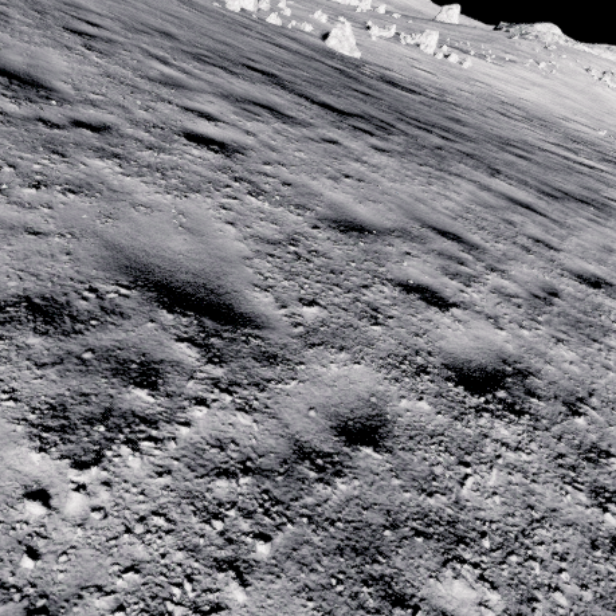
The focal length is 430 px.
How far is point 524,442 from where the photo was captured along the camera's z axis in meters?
3.22

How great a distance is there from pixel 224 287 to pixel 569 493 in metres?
2.65

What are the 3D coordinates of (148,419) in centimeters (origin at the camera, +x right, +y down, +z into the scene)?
(-81, 55, 217)

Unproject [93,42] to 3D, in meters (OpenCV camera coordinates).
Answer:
(-3.67, -4.54, 6.65)

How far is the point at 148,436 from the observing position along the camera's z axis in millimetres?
2109

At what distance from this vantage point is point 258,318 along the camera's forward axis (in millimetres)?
3070

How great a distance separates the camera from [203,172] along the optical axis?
177 inches

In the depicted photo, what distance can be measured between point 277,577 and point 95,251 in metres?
2.27

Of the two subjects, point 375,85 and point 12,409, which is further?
point 375,85

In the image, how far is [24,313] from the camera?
232 centimetres

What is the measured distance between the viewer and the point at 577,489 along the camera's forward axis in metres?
3.08

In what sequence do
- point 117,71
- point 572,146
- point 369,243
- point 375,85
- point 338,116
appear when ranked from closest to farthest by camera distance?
point 369,243 < point 117,71 < point 338,116 < point 375,85 < point 572,146

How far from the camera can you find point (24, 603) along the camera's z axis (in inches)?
59.4

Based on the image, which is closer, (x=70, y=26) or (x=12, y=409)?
(x=12, y=409)

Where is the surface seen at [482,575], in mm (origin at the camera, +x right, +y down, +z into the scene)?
(840, 1288, 2323)

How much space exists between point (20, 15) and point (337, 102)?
264 inches

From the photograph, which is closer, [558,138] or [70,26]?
[70,26]

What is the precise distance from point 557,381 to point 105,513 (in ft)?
12.3

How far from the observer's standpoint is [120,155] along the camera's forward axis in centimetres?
409

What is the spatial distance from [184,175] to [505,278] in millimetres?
3989

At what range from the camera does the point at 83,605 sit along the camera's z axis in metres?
1.57

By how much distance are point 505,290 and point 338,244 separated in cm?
213

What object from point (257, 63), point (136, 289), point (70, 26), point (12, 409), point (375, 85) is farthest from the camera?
point (375, 85)
